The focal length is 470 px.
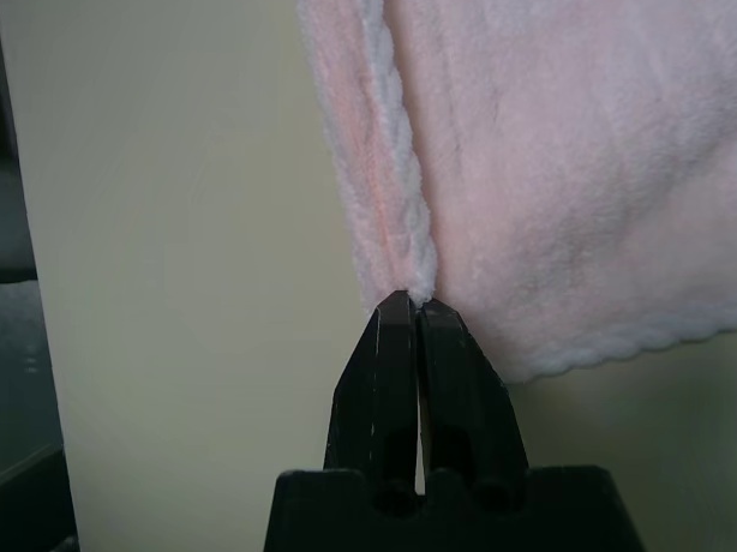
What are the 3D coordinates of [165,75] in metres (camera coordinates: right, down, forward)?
(-0.067, -0.066, 0.152)

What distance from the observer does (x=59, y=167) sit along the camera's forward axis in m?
0.163

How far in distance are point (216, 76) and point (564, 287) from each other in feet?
0.402

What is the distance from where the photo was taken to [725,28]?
11.6cm

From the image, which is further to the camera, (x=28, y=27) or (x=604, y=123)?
(x=28, y=27)

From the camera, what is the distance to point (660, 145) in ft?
0.383

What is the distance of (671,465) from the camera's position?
125mm

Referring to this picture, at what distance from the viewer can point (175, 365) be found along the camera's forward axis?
156 millimetres

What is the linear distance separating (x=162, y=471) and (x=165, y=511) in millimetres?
14

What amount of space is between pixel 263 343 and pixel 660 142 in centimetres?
12.3

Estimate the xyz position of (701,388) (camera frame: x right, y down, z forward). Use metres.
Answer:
(0.087, 0.029, 0.123)

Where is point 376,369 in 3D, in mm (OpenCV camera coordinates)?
(2, 19, 94)

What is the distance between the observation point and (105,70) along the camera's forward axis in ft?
0.516

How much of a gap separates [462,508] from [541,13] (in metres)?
0.122

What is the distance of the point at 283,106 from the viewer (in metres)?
0.144

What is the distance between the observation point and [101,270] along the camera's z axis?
16.1 centimetres

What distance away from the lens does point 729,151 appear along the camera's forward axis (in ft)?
0.387

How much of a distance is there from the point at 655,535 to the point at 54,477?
19.4cm

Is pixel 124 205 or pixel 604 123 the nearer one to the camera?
pixel 604 123

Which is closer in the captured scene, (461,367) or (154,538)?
(461,367)

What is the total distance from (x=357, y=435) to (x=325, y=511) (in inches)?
0.76

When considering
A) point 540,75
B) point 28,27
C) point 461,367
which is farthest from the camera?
point 28,27

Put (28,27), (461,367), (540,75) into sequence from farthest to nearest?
(28,27) > (540,75) > (461,367)
